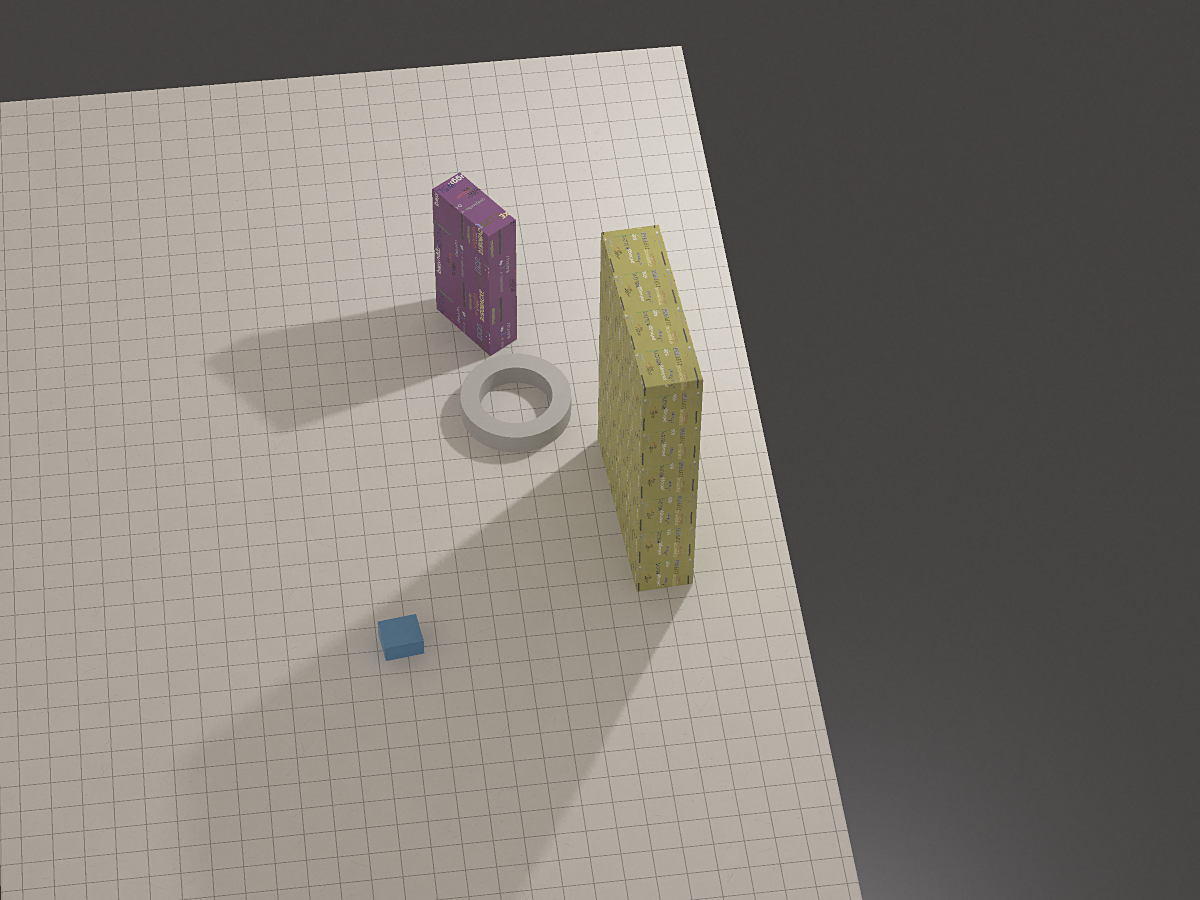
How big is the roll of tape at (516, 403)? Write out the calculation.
Actual size ≈ 11.2 cm
Opposite edges: (461, 403), (570, 403)
Size in pixels = 570 − 461 = 109 px
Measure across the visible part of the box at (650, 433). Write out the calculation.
Actual size ≈ 36.8 cm
Opposite edges: (650, 226), (650, 589)
Size in pixels = 589 − 226 = 363 px
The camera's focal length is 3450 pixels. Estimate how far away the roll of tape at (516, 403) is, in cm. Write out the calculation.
Distance from the camera = focal length × actual size ÷ size in pixels = 3450 × 11.2 ÷ 109 = 354.5 cm
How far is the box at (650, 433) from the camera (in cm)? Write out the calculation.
Distance from the camera = focal length × actual size ÷ size in pixels = 3450 × 36.8 ÷ 363 = 349.8 cm
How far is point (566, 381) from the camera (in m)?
3.58
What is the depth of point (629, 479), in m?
3.37
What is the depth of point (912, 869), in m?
3.98
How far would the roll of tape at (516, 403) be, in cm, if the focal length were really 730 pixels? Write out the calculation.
Distance from the camera = focal length × actual size ÷ size in pixels = 730 × 11.2 ÷ 109 = 75.0 cm
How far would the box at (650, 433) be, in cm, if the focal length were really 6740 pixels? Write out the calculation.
Distance from the camera = focal length × actual size ÷ size in pixels = 6740 × 36.8 ÷ 363 = 683.3 cm
